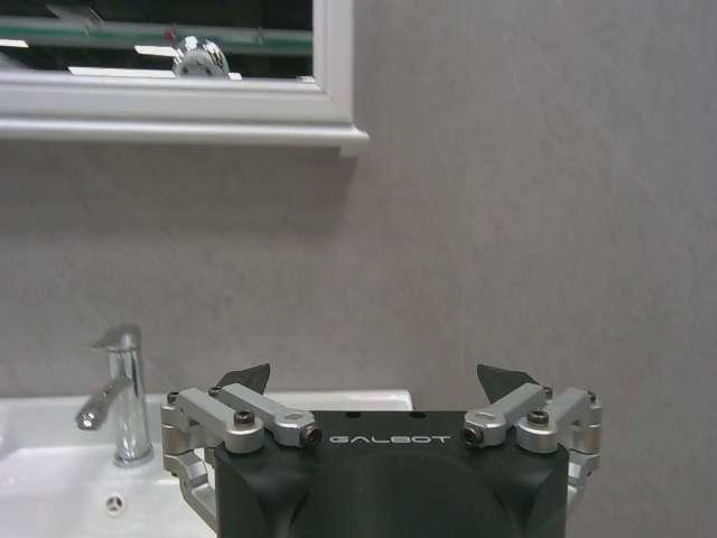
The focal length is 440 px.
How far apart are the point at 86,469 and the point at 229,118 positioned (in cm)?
49.3

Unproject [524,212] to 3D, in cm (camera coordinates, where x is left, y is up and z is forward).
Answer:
(-25.9, 9.1, 66.0)

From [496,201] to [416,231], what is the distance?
0.130m

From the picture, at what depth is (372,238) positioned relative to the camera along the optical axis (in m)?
0.649

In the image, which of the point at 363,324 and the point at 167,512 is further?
the point at 363,324

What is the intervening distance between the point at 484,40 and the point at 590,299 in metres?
0.423

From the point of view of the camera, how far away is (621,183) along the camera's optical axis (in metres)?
0.665

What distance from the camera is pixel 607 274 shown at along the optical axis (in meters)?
0.681

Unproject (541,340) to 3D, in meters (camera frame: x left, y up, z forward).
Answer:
(-0.296, -0.106, 0.686)

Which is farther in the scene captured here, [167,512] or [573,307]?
[573,307]

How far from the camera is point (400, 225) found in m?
0.650

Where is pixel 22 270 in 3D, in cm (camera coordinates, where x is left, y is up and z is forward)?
(47.3, 0.3, 62.1)

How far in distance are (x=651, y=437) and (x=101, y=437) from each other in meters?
0.862

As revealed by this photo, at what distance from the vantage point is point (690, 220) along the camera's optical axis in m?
0.680

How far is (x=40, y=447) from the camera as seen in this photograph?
0.614 metres

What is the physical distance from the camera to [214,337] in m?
0.651

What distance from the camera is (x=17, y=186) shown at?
0.607 m

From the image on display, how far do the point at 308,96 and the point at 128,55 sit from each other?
226 millimetres

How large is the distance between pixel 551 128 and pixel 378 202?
0.926ft

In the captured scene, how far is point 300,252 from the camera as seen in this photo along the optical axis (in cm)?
64.4
